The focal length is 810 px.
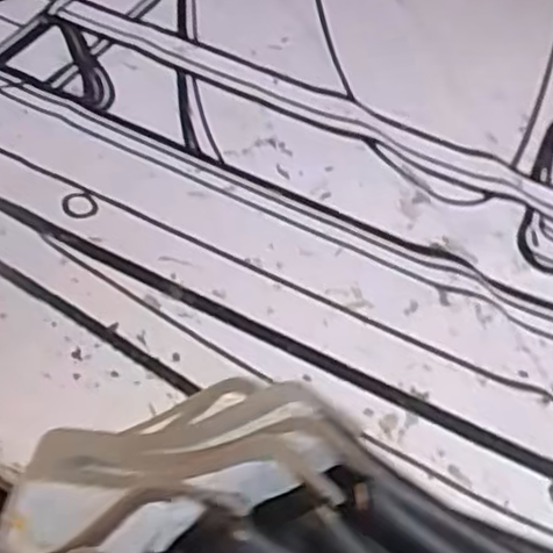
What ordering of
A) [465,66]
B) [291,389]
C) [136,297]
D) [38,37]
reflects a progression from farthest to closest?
1. [465,66]
2. [38,37]
3. [136,297]
4. [291,389]

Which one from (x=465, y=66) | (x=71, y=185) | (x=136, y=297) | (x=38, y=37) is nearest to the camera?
(x=136, y=297)

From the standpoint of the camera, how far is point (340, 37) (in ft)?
3.20

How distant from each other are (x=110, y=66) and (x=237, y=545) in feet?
2.22

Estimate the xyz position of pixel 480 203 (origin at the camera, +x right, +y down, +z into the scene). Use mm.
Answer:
(190, -70, 782)

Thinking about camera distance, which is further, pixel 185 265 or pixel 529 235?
pixel 529 235

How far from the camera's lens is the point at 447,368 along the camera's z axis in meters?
0.65

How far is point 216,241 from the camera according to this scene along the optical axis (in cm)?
69.0

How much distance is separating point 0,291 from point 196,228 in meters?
0.18

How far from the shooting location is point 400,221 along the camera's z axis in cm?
74.2

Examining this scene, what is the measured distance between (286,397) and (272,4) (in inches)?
28.70

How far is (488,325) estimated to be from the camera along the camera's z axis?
0.68 metres

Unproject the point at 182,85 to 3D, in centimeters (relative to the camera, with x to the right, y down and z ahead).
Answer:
(-9.9, -20.3, 84.2)

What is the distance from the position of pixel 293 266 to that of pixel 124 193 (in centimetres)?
16.1

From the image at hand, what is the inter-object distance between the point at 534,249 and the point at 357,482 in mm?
518

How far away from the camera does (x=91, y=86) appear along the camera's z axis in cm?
79.6

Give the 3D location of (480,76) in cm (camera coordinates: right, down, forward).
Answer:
(23.0, -22.8, 92.9)

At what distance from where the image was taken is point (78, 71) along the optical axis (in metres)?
0.81

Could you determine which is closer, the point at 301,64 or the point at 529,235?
the point at 529,235

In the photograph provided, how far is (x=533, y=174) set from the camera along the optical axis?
827 millimetres

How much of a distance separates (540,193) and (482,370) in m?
0.24

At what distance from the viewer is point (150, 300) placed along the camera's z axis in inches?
24.87

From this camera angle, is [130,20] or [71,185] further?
[130,20]
